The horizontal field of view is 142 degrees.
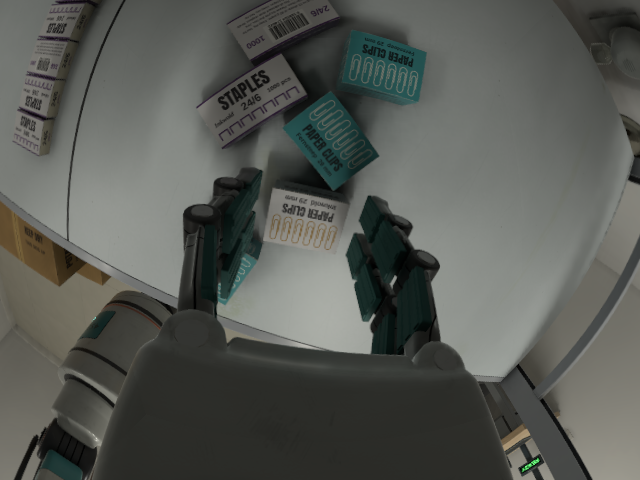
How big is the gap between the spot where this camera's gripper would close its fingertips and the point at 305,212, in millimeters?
24

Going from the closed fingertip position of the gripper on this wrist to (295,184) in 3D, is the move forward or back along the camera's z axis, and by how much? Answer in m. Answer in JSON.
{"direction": "forward", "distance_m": 0.037}

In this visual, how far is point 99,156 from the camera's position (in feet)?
0.53

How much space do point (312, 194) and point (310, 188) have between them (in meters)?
0.02

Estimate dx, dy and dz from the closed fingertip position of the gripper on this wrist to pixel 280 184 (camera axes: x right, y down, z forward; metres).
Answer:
(-0.020, -0.032, 0.026)

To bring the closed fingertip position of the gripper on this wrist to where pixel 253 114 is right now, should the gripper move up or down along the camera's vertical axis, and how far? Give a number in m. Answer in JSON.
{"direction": "up", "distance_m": 0.077}

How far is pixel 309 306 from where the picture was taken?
0.782 feet

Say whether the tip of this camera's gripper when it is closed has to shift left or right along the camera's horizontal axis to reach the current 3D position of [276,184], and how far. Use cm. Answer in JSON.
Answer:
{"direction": "left", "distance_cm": 2.2}

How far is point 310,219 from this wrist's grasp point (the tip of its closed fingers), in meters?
0.02

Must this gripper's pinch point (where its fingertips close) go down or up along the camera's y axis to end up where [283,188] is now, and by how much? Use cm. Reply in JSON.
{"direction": "up", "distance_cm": 2.8}

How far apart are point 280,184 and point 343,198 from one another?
4.6 centimetres

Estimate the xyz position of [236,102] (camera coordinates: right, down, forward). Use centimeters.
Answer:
(-5.5, -9.1, 14.8)

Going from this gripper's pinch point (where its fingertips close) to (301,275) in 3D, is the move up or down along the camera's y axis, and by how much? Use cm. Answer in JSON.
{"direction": "down", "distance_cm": 3.7}

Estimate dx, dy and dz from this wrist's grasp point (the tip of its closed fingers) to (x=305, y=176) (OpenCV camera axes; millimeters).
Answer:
(-4, -42, 40)

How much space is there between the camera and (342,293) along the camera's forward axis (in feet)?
0.77

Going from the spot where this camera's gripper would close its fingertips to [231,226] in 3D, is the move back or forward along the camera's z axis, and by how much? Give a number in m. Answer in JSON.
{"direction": "back", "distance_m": 0.052}

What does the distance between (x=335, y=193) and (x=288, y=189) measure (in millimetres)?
41

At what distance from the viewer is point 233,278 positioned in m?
0.12

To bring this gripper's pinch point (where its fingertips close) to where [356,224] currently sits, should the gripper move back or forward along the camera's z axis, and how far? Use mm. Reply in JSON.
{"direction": "forward", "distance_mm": 59}

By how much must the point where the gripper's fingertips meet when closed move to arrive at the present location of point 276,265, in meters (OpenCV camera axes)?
(-0.030, 0.028, 0.069)
